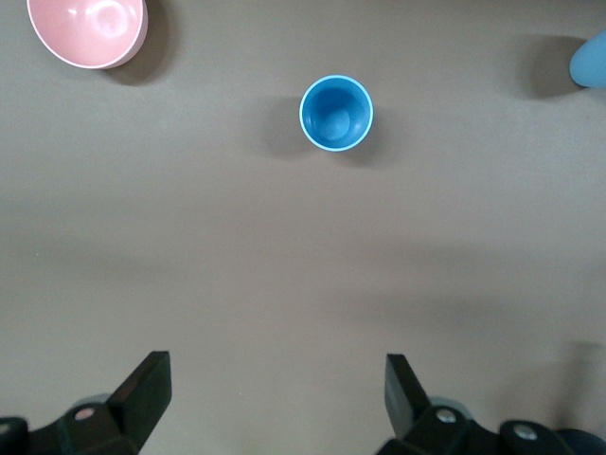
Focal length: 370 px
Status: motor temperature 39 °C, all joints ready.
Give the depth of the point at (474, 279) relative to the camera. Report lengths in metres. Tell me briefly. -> About 0.532 metres from the camera.
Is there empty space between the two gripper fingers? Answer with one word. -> Yes
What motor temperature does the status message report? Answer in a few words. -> 39 °C
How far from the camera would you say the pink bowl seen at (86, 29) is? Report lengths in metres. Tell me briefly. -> About 0.466 metres from the camera.
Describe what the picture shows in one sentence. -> A black two-fingered gripper is over a plain greyish surface with a blue cup, part of a pink bowl and part of another blue object near the top.
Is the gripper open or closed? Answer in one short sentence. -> The gripper is open.
